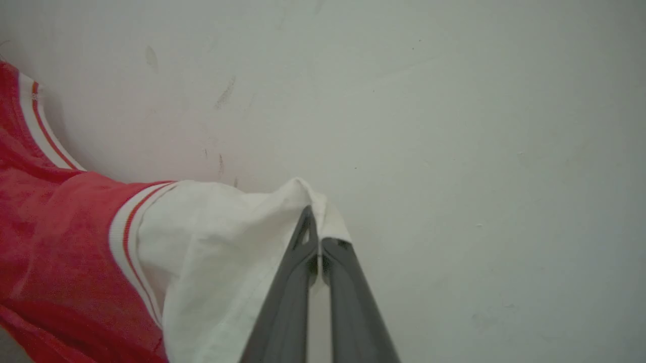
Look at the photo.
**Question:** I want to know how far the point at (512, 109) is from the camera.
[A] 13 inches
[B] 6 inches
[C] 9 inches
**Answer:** B

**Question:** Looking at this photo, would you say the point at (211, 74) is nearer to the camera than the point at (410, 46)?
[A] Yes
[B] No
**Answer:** B

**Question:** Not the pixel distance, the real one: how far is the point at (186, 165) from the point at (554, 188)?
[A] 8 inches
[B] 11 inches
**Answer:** B

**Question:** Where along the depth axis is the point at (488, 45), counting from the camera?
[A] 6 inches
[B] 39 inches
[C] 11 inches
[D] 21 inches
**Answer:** A

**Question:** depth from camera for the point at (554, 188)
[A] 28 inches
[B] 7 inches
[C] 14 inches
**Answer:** B

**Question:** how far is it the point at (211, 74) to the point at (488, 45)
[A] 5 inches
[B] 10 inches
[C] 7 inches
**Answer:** C

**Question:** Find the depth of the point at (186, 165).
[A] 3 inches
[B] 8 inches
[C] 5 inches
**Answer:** B

